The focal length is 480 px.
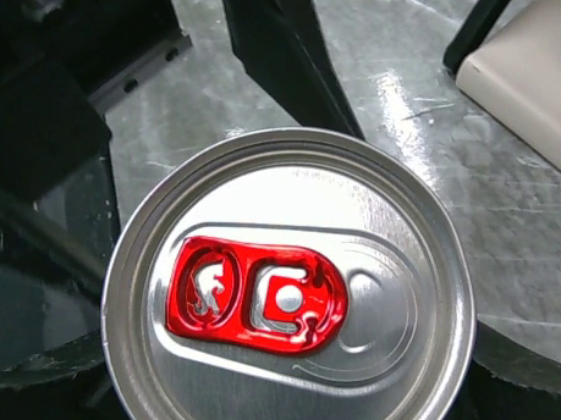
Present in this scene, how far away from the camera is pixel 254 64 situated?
185mm

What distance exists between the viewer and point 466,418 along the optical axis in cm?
7.0

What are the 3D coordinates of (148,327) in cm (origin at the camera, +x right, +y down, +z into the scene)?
(-1.9, 1.7, 7.2)

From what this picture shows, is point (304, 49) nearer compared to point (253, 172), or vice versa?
point (253, 172)

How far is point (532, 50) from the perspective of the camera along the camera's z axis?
0.315m

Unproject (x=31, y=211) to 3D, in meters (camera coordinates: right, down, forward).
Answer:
(-0.066, 0.001, 0.133)

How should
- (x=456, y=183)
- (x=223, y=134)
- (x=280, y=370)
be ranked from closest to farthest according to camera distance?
(x=280, y=370) < (x=456, y=183) < (x=223, y=134)

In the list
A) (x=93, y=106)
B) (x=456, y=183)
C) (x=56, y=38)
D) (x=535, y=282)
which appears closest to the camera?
(x=56, y=38)

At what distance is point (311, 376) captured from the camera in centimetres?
6.8

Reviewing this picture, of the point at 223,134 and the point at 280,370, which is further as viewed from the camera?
the point at 223,134

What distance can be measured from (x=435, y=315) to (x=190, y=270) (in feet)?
0.119

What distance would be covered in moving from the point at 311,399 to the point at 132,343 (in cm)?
2.7

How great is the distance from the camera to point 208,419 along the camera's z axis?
0.227 ft

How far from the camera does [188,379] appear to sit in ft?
0.232

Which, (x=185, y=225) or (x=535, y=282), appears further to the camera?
(x=535, y=282)

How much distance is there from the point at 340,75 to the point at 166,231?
1.092ft

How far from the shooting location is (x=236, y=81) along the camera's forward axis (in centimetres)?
40.5

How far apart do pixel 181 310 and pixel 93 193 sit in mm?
367

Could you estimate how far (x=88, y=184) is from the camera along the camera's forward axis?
412 millimetres

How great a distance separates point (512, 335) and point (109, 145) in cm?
34.6

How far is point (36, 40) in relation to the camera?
143mm

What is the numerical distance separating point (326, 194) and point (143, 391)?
0.128ft

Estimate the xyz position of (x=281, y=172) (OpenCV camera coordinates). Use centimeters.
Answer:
(0.0, -0.6, 7.4)
